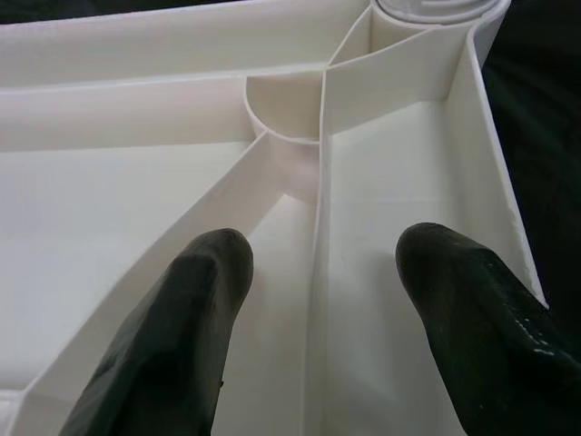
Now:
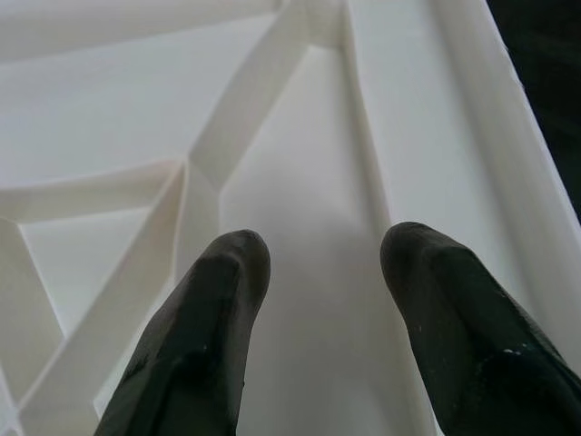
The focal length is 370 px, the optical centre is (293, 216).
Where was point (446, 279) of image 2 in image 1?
on the gripper
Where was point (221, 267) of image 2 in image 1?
on the gripper
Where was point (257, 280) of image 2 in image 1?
on the gripper
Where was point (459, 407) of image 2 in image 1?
on the gripper
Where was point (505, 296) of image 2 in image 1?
on the gripper
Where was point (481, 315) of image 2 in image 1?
on the gripper
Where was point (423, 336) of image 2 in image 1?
on the gripper
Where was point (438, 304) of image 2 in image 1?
on the gripper
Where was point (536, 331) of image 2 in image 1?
on the gripper
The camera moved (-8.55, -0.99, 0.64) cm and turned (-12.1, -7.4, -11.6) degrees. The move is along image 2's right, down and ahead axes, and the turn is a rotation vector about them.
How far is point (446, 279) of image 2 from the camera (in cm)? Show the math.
Match in image 1: it moves with the camera, so can't triangulate
Estimated depth ≈ 6.9 cm
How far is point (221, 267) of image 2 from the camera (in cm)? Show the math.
Match in image 1: it moves with the camera, so can't triangulate
Estimated depth ≈ 7.3 cm
